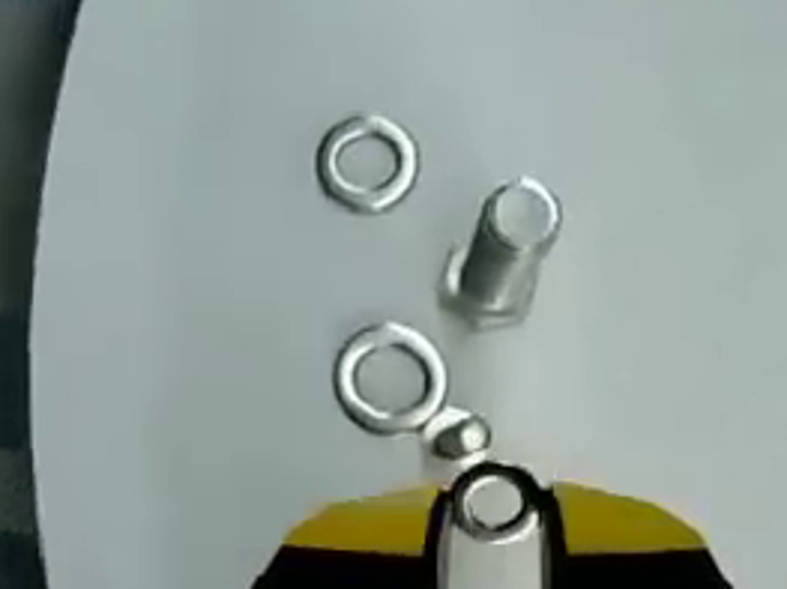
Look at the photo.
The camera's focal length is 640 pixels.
[request] How wide must the gripper open to fit around the small washer at 369,127?
[reply] 1.4 inches
[request] So how far away from us is the small washer at 369,127 in this picture?
[reply] 9.0 inches
